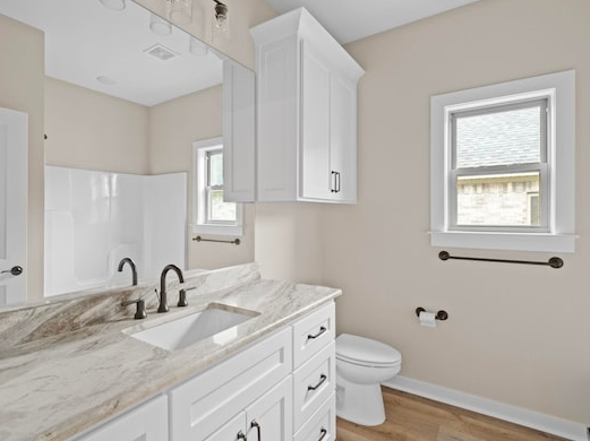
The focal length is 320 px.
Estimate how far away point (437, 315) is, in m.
2.19
